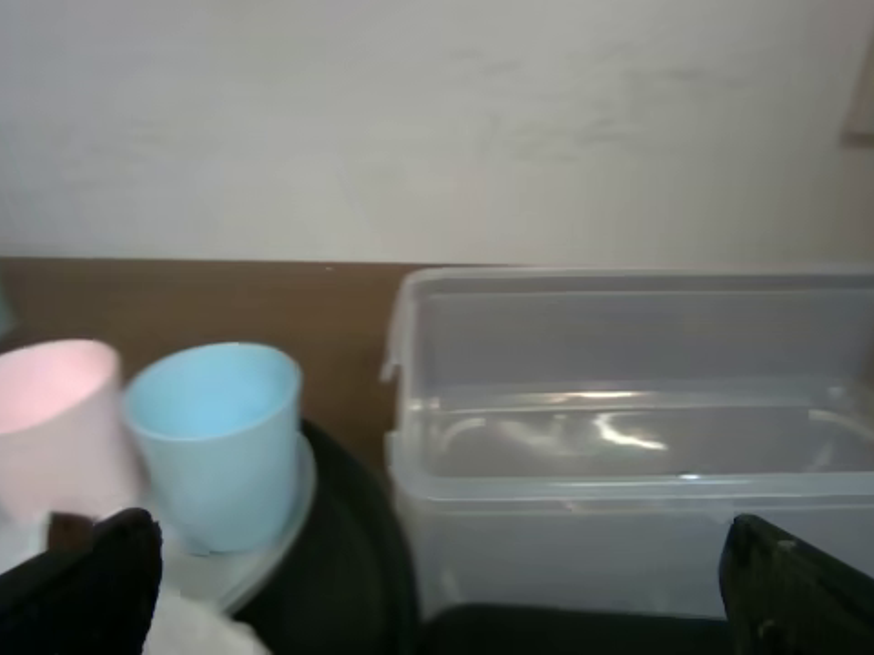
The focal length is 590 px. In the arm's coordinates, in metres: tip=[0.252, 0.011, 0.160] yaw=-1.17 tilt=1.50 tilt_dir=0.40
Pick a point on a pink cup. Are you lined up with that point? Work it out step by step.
Pink cup: pixel (33, 428)
Where the gripper would land if lowered vertically: below the picture
Offset right in the picture ≈ -0.175 m
Offset up in the picture ≈ 0.133 m
Picture right, in the arm's axes = (cos(yaw), sin(yaw)) = (cos(-1.17), sin(-1.17)) = (0.390, -0.921)
Picture up, in the arm's axes = (-sin(yaw), cos(yaw)) = (0.921, 0.390)
Move = offset right * picture right + offset up * picture up = -0.175 * (0.390, -0.921) + 0.133 * (0.921, 0.390) = (0.054, 0.213) m
New position = tip + move = (0.252, 0.011) + (0.054, 0.213) = (0.306, 0.224) m
Length of the move = sqrt(0.054^2 + 0.213^2) = 0.220 m
Lined up (within 0.02 m)? 0.220 >= 0.02, so no
